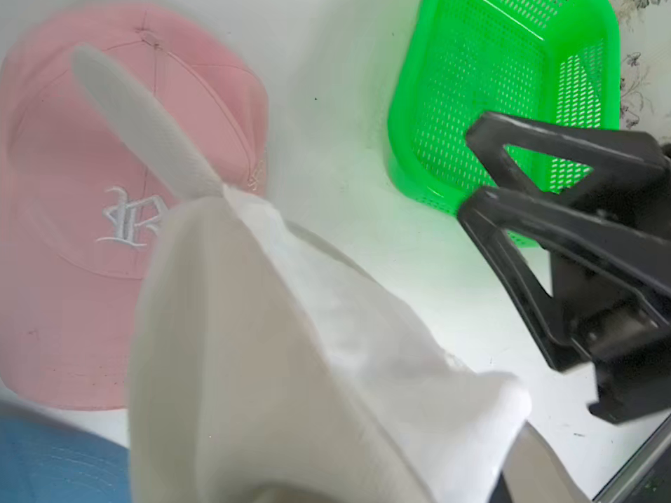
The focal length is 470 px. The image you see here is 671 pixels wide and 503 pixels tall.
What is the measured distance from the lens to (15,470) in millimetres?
336

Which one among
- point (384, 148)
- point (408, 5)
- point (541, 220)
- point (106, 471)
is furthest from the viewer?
point (408, 5)

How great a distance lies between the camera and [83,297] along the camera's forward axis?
1.208 ft

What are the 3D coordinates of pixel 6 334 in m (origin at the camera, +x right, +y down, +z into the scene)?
(-0.201, 0.045, 0.378)

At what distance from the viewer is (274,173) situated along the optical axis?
1.500 feet

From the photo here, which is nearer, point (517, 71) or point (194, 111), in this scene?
point (194, 111)

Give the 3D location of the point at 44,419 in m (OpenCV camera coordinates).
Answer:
(-0.177, 0.096, 0.380)

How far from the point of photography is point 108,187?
0.332 m

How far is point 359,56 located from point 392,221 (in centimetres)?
17.8

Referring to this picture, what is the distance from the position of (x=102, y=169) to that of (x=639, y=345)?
0.311 meters

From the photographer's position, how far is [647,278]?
0.427 feet

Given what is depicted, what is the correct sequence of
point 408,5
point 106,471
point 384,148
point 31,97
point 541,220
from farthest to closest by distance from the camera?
point 408,5
point 384,148
point 106,471
point 31,97
point 541,220

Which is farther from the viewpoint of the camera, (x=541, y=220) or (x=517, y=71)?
(x=517, y=71)

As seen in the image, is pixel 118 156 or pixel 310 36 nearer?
pixel 118 156

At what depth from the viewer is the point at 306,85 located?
48.6 cm

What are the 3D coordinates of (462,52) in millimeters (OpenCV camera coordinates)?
(158, -235, 552)

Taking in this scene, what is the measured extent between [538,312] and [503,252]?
29mm

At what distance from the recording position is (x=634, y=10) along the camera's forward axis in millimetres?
608

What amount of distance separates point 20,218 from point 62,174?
69mm

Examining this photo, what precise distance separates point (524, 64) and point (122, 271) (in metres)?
0.506

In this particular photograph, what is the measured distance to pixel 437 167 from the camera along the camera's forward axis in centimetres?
50.4

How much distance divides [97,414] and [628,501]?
494 millimetres

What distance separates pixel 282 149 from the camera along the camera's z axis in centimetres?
46.5
